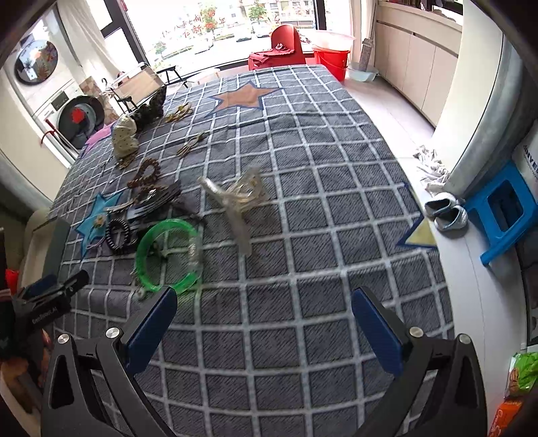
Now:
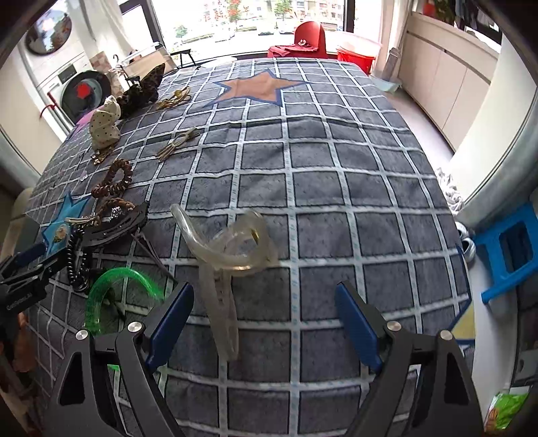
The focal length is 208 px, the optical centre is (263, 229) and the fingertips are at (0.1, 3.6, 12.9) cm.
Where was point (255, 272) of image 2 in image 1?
[256, 205]
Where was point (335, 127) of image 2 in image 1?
[302, 119]
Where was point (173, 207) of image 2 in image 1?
[199, 179]
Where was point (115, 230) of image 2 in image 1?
[155, 203]
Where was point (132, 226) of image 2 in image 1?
[169, 197]
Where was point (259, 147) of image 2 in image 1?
[251, 139]
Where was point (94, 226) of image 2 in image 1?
[135, 206]
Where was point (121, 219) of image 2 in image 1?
[159, 195]
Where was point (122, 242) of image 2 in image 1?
[160, 211]
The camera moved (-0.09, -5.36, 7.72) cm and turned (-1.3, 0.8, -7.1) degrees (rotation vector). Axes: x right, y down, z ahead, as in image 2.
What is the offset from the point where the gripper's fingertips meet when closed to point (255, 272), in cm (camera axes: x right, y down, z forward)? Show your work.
In image 1: (256, 205)
Lens distortion: small
Without the rotation = (256, 205) rotated by (1.3, -0.8, 7.1) degrees = (256, 199)
Disparity in y = 199 - 272 = -73 px
Pixels from centre = 199 - 229 = -30 px
Depth = (focal length · move down - pixels from centre · move ahead) / disparity = (208 · (-5.36) - (-30) · 7.72) / (-73) = (-1114.88 - (-231.6)) / (-73) = -883.28 / (-73) = 12.1 cm
Right of the camera = (x - centre x) · depth / focal length = (255 - 263) · 12.1 / 208 = -0.5 cm
Down from the camera = (y - centre y) · depth / focal length = (272 - 229) · 12.1 / 208 = 2.5 cm
Offset = (right, down, depth) - fingertips = (-0.5, 2.5, 12.1) - (0.1, 3.6, 12.9) = (-0.6, -1.1, -0.8) cm
Between the fingers? maybe
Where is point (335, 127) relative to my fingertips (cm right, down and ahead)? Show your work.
In image 1: (302, 119)
Lens distortion: significant, but it mostly cancels in the depth
Without the rotation = (302, 119) rotated by (1.3, -0.8, 7.1) degrees = (313, 119)
Disparity in x = 313 - 335 = -22 px
Pixels from centre = 313 - 263 = 50 px
Depth = (focal length · move right - pixels from centre · move ahead) / disparity = (208 · (-0.09) - 50 · 7.72) / (-22) = (-18.72 - 386) / (-22) = -404.72 / (-22) = 18.4 cm
Right of the camera ≈ 7.4 cm
Down from the camera ≈ -10.4 cm
Offset = (right, down, depth) - fingertips = (7.4, -10.4, 18.4) - (0.1, 3.6, 12.9) = (7.3, -14.0, 5.5) cm
Between the fingers? no
